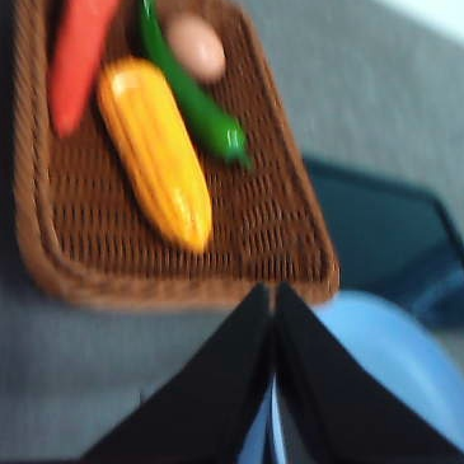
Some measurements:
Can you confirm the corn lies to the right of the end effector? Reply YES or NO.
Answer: NO.
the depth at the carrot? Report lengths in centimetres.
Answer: 37.8
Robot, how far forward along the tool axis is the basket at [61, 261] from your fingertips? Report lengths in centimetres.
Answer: 11.7
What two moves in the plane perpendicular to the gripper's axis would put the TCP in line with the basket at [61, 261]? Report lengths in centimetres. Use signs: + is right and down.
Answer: (-9.4, 6.0)
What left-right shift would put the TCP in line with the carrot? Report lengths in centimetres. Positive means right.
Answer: -12.2
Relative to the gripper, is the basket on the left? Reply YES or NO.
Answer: YES.
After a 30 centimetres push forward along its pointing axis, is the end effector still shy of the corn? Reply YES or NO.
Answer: NO.
